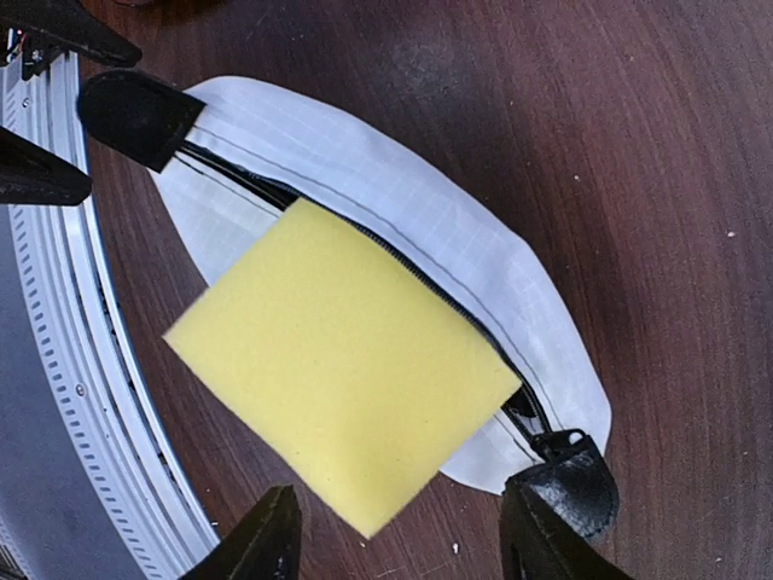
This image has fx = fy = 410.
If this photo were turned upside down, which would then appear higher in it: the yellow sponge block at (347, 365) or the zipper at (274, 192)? the yellow sponge block
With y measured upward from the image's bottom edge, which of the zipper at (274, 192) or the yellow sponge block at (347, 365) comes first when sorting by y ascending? the yellow sponge block
